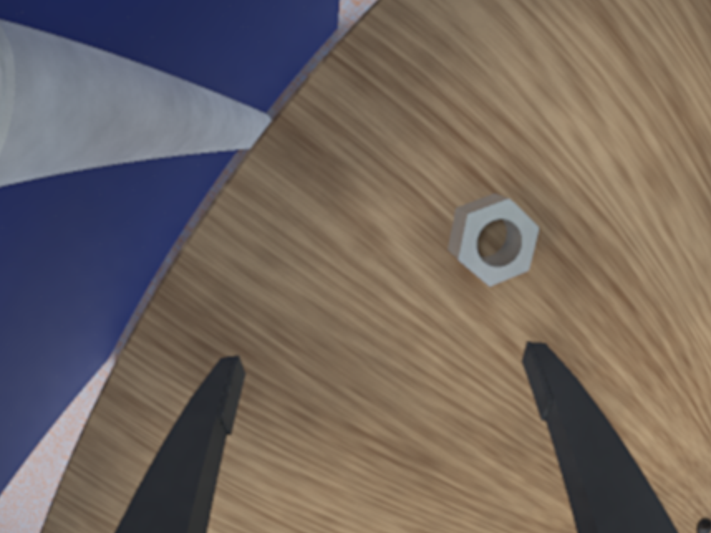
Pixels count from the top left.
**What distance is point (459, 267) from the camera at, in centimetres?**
18.7

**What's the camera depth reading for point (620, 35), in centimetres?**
15.8

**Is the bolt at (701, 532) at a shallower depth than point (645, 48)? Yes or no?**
No

